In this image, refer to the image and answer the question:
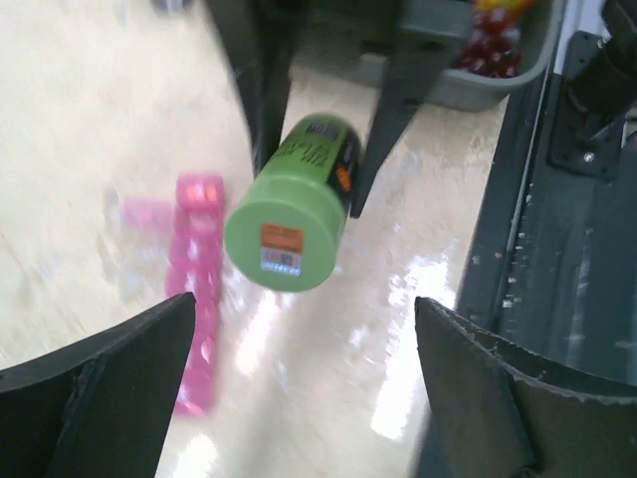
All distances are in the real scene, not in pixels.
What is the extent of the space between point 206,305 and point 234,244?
0.159 meters

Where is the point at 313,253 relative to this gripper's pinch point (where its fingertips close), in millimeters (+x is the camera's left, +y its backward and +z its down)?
(-3, -16, -20)

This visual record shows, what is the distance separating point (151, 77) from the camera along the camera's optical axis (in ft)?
1.359

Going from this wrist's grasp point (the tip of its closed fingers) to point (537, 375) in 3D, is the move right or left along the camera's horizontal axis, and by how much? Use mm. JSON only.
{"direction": "right", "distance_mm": 50}

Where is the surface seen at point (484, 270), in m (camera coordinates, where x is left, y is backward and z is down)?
(-0.148, -0.359, 0.026)

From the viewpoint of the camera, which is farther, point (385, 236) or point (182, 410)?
point (385, 236)

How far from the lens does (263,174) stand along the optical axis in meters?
0.175

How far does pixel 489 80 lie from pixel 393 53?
0.264 metres

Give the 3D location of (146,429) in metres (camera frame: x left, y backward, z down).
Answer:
(0.050, -0.107, 0.052)

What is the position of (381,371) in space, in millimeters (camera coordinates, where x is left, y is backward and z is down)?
(-47, -320, 107)

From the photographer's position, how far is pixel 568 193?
38.4 centimetres

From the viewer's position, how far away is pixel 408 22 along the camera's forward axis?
12.6 cm

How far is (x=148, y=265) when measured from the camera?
0.341 metres

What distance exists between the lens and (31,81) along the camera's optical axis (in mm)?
404

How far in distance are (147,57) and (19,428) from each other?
0.455m

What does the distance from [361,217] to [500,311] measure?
149mm

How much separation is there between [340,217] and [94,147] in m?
0.322

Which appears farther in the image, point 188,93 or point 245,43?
point 188,93

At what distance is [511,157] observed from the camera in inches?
15.93

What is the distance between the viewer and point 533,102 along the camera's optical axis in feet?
1.418

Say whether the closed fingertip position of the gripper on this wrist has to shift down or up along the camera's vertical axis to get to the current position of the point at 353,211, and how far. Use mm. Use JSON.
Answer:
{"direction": "up", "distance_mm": 42}

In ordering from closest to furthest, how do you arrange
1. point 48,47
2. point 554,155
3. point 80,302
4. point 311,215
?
point 311,215
point 80,302
point 554,155
point 48,47

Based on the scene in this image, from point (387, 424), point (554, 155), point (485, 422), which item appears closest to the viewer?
point (485, 422)

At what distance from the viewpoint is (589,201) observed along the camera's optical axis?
381mm

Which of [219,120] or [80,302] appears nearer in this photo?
[80,302]

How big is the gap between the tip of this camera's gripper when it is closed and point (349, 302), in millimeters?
195

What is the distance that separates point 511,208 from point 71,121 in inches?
17.74
